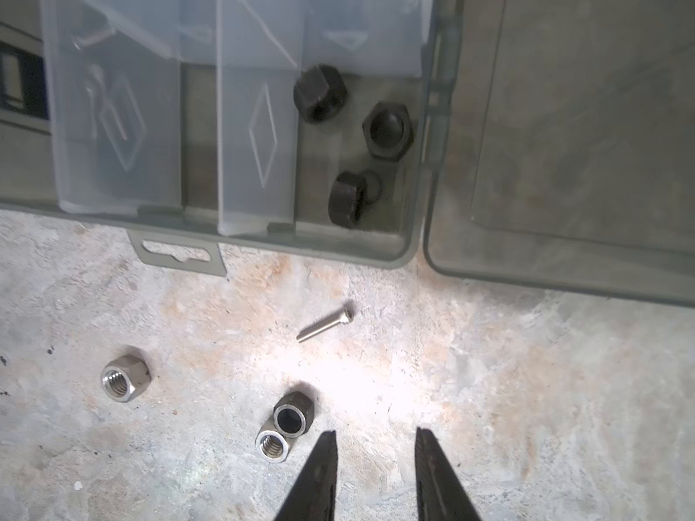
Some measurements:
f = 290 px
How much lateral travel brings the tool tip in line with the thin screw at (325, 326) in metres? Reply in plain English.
Probably 0.03 meters left.

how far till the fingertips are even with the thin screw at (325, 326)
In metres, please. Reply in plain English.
Still 0.07 meters.

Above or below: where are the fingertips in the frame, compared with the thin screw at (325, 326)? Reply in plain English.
The fingertips appear below the thin screw at (325, 326) in the frame.

